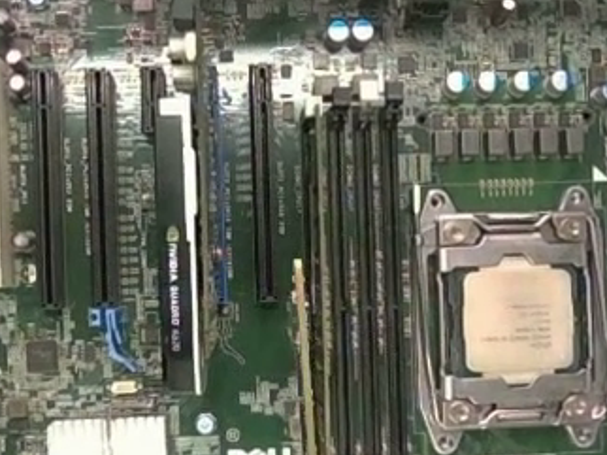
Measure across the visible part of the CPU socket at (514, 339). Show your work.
Physical size ≈ 8.3 cm
Endpoints: (507, 214), (519, 427)
Apparent size = sqrt((519 - 507)^2 + (427 - 214)^2) = 213 px
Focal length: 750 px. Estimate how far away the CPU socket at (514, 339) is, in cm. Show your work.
Depth = focal length * physical size / apparent size = 750 * 8.3 / 213 = 29.2 cm
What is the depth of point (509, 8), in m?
0.283
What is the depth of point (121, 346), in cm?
27.5
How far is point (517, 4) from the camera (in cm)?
29.5
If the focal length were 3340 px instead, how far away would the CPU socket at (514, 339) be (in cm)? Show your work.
Depth = focal length * physical size / apparent size = 3340 * 8.3 / 213 = 130.2 cm
